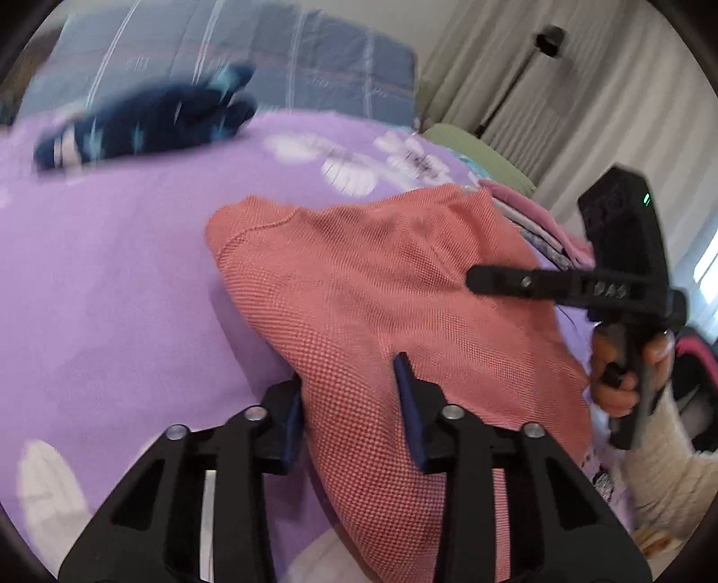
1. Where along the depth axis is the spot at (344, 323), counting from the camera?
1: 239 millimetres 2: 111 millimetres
2
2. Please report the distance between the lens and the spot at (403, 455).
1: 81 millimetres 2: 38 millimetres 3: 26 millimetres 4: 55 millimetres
1
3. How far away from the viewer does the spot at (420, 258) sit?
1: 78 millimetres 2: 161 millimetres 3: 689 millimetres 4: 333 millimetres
2
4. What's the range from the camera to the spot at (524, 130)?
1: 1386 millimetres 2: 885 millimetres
2
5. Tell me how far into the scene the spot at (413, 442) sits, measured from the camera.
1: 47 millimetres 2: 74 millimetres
2
